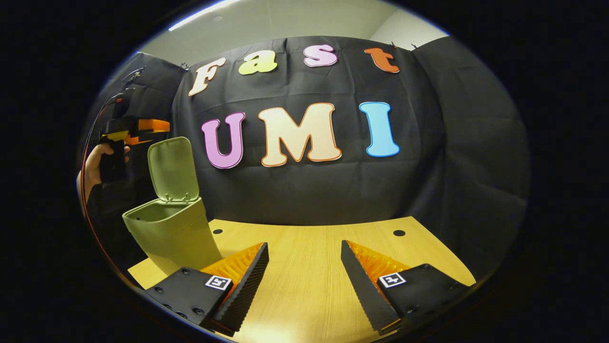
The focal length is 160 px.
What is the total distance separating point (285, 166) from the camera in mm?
706

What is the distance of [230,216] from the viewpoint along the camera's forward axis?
778mm

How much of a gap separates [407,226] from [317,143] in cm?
63.5

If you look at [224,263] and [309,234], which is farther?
[309,234]

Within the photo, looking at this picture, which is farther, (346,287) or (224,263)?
(346,287)

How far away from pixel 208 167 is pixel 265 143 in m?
0.397

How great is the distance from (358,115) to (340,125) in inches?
4.55

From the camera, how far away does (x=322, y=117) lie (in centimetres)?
66.2

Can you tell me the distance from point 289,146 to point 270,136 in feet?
0.351

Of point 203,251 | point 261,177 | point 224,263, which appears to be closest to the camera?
point 224,263

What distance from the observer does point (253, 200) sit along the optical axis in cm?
74.5

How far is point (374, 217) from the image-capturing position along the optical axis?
0.692 meters

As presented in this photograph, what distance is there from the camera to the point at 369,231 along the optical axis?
596mm

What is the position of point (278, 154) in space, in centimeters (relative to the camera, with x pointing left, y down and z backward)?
(12.6, -11.2, -69.9)

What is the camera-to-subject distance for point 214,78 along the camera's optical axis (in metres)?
0.670

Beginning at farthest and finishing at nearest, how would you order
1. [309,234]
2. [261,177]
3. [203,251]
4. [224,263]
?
1. [261,177]
2. [309,234]
3. [203,251]
4. [224,263]

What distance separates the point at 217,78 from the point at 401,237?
143.2 cm

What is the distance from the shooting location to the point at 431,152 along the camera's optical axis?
602 millimetres

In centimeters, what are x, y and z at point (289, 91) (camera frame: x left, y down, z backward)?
(8.0, -48.9, -66.1)

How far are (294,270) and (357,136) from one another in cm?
66.5

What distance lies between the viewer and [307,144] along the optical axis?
687mm

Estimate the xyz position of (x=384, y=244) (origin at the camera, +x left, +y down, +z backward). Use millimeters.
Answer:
(-309, 302, -473)

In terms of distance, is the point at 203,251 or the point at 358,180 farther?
the point at 358,180
